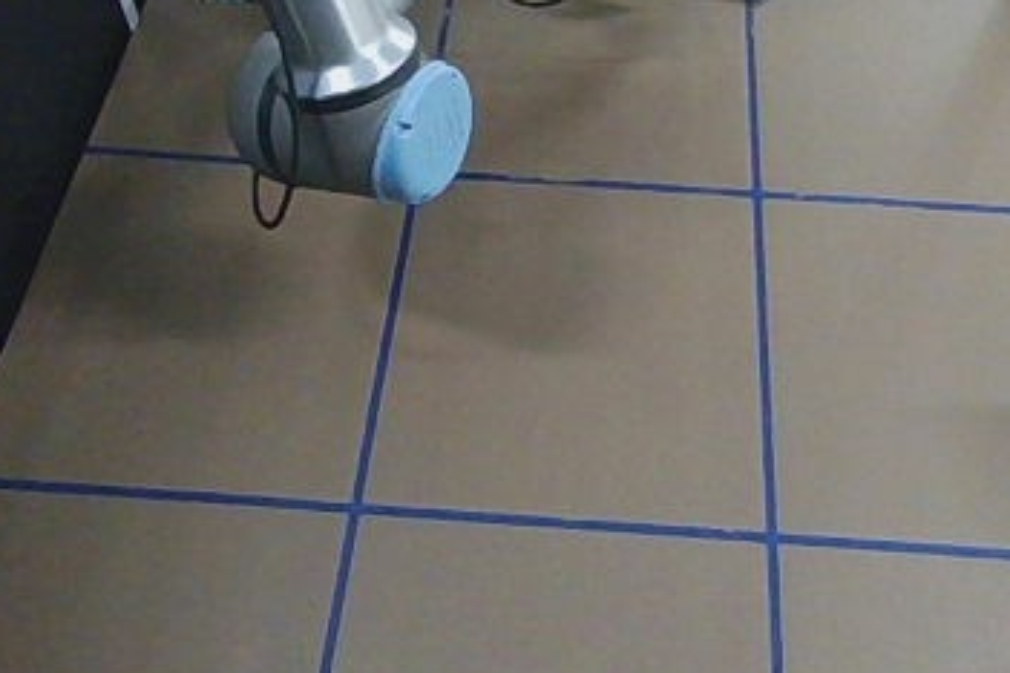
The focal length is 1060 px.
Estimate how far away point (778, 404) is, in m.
1.084
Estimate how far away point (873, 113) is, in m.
1.307
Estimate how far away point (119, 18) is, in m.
1.410
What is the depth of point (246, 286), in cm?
116.2
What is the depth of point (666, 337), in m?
1.128
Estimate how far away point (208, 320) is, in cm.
114.0
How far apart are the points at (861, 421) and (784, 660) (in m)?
0.250
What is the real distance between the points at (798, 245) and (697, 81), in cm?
26.6
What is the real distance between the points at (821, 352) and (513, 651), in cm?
43.5
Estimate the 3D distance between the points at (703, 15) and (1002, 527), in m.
0.725
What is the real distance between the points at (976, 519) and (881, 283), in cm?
26.9
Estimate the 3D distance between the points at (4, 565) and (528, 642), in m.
0.492
